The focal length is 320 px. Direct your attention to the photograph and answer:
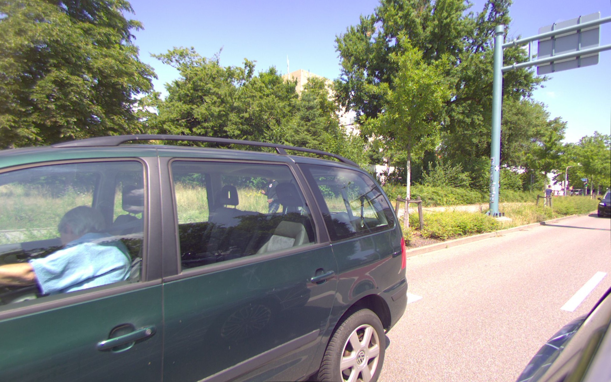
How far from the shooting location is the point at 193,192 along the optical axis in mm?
1781

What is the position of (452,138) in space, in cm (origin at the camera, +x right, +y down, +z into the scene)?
(1860, -577, 3879)

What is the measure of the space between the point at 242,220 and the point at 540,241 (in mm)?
9388

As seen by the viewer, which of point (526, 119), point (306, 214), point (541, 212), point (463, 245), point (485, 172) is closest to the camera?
point (306, 214)

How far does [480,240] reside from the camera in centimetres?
912

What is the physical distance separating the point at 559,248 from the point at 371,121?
5769 mm

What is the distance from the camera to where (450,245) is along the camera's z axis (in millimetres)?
8343

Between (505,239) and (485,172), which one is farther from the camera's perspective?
(485,172)

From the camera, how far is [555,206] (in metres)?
16.2

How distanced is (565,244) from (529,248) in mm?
1555

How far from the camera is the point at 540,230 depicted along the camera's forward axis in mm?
11617

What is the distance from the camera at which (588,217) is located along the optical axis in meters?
17.2

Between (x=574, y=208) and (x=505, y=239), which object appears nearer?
(x=505, y=239)

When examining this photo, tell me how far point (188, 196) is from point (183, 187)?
0.09m

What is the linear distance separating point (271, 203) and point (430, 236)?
7731mm

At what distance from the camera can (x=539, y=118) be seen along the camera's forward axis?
124 ft

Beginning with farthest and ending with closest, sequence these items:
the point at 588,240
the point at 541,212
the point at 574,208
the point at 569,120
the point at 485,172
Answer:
the point at 569,120 > the point at 485,172 > the point at 574,208 > the point at 541,212 > the point at 588,240

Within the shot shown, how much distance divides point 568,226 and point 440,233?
8.13m

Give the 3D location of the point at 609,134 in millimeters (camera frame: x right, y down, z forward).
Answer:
(58590, -9651, 60028)

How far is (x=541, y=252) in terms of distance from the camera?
7.51 meters

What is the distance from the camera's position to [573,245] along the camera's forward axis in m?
8.47

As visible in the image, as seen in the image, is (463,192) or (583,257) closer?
(583,257)

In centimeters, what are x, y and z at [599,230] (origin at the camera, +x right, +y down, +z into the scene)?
(1092, 153, 1159)
